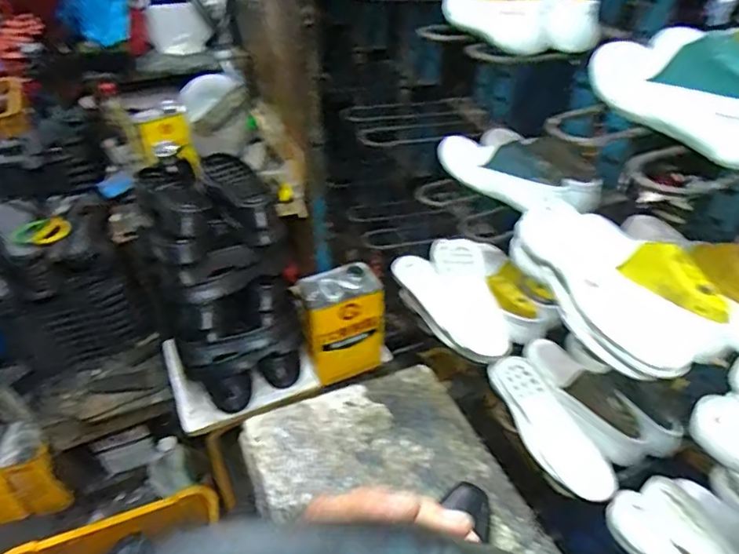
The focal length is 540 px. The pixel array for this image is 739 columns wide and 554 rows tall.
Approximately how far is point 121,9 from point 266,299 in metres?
0.820

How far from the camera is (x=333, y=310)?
1.075m

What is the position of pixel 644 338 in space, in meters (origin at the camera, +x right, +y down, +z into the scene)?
(0.300, 0.067, 0.595)

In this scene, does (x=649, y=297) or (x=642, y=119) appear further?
(x=649, y=297)

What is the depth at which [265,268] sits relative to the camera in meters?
1.028

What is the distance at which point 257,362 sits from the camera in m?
1.105

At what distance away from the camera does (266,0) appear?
1474 mm

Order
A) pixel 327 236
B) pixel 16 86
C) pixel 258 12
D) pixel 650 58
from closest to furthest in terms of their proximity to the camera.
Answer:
pixel 650 58, pixel 327 236, pixel 258 12, pixel 16 86

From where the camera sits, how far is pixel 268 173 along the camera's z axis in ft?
4.037

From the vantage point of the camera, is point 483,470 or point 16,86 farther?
point 16,86

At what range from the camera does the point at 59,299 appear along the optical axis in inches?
50.32

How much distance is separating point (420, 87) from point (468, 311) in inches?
25.86

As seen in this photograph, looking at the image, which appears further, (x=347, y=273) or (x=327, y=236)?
(x=327, y=236)

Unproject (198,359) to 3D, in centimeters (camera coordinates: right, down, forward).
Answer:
(-33.3, 15.9, 105.9)

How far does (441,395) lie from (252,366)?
0.396 m

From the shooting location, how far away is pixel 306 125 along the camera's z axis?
111.4cm

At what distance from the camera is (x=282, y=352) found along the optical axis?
44.23 inches

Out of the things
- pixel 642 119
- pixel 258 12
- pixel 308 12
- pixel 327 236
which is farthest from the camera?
pixel 258 12

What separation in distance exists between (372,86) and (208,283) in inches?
34.35

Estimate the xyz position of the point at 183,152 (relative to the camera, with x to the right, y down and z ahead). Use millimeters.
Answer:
(-394, -264, 1157)

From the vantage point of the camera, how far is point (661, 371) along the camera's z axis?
1.879 feet

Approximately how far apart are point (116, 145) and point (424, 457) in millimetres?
1079

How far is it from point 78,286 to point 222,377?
0.476 m
